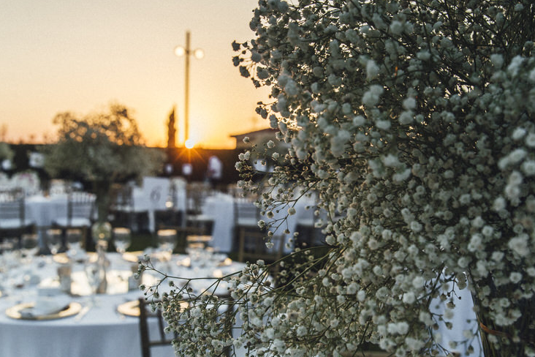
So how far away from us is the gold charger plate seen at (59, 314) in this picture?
approx. 2616 millimetres
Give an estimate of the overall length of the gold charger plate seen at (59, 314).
approx. 320 millimetres
